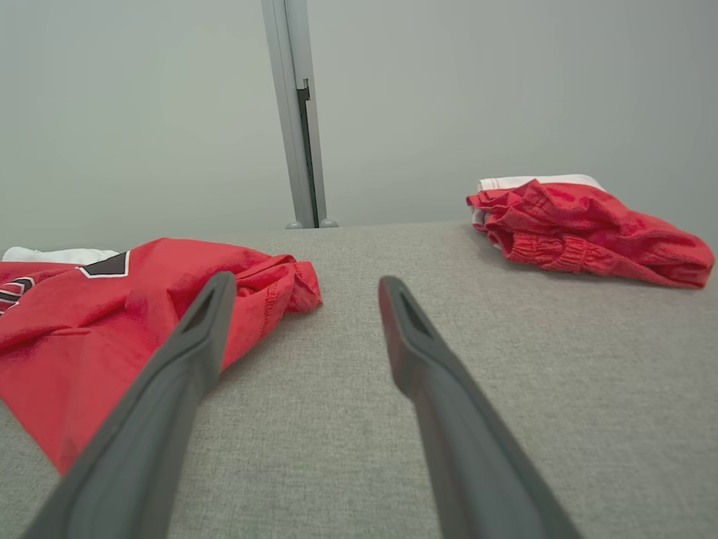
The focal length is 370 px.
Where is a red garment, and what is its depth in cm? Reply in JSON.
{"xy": [561, 225], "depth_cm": 27.5}
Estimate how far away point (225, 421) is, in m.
0.207
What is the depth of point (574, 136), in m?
0.578
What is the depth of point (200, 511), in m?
0.169
